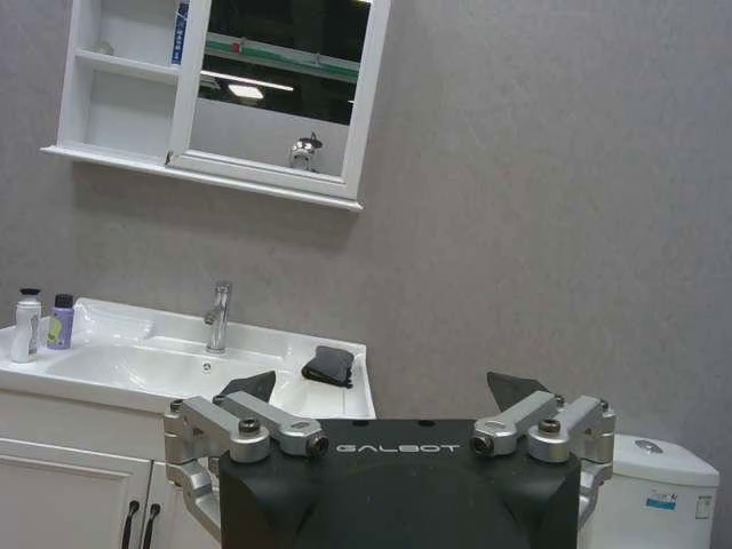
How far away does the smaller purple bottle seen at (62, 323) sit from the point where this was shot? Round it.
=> Estimated at 97 cm.
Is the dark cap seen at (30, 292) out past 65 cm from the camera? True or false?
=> true
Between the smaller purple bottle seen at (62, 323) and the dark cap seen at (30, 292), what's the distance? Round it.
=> My estimate is 14 cm.
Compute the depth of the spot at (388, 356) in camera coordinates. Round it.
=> Estimated at 125 cm.
